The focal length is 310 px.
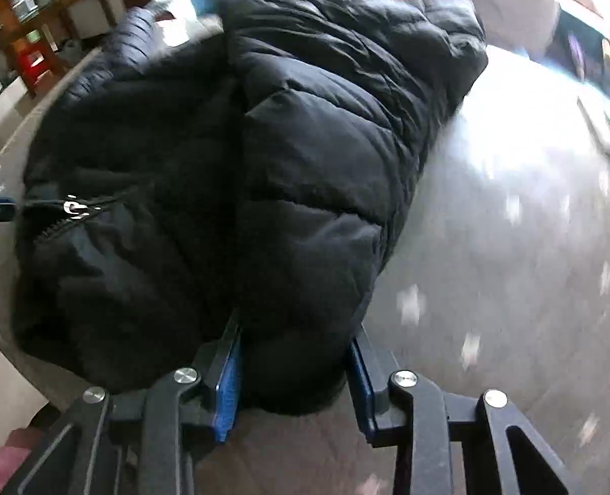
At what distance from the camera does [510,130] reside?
30.8 centimetres

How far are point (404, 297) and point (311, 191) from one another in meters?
0.147

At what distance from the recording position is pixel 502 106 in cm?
33.2

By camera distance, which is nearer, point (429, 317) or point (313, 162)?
point (313, 162)

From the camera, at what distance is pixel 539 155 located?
0.287m

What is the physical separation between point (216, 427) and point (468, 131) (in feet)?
1.193

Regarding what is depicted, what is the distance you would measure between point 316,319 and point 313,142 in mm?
61

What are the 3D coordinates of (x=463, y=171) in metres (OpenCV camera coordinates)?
(0.159, -0.074, 0.275)

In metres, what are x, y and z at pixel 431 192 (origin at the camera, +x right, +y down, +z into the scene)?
(0.114, -0.049, 0.263)

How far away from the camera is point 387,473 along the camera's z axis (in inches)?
6.46

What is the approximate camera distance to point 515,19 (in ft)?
3.336

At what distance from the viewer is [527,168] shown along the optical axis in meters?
0.278

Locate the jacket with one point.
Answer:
(317, 115)

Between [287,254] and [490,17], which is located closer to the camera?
[287,254]

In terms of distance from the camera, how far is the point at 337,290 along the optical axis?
0.098 metres

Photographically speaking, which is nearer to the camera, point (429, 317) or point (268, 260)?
point (268, 260)

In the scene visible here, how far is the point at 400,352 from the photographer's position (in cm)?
20.1

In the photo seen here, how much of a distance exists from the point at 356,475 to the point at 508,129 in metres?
0.395
